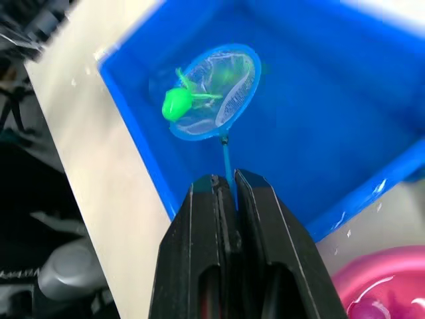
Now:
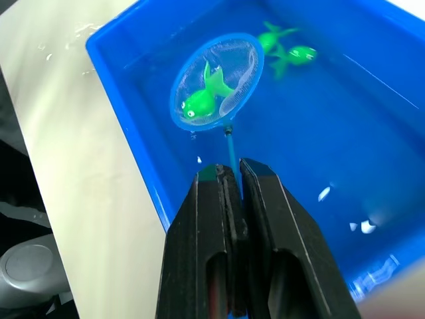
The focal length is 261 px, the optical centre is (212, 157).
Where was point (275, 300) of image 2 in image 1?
on the gripper
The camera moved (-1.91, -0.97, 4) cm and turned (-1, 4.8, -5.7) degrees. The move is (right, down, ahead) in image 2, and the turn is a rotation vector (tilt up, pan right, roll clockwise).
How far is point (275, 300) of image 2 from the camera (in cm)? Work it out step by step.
Same point in image 1: it moves with the camera, so can't triangulate
Estimated depth: about 6.1 cm
